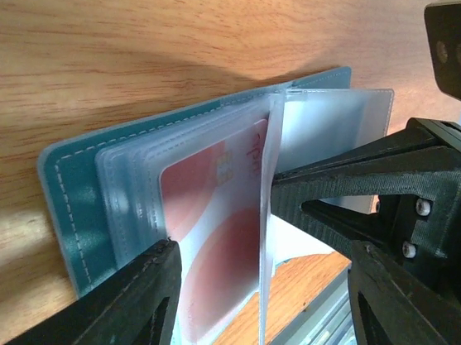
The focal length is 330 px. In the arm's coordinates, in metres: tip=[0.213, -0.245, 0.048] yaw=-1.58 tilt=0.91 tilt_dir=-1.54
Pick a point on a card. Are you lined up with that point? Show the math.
Card: pixel (210, 188)
Going straight down, the gripper lands at: (199, 221)
Error right in the picture ≈ 0.006 m
Error up in the picture ≈ 0.011 m
Picture right, in the arm's axes = (cos(yaw), sin(yaw)) = (cos(-1.58), sin(-1.58)) = (-0.009, -1.000)
Picture up, in the arm's axes = (-sin(yaw), cos(yaw)) = (1.000, -0.009)
Move = error right * picture right + error up * picture up = 0.006 * (-0.009, -1.000) + 0.011 * (1.000, -0.009) = (0.011, -0.006) m
Goal = tip + move = (0.213, -0.245) + (0.011, -0.006) = (0.224, -0.251) m
Length of the move = sqrt(0.011^2 + (-0.006)^2) = 0.013 m
Lined up (within 0.02 m)? 0.013 < 0.02, so yes
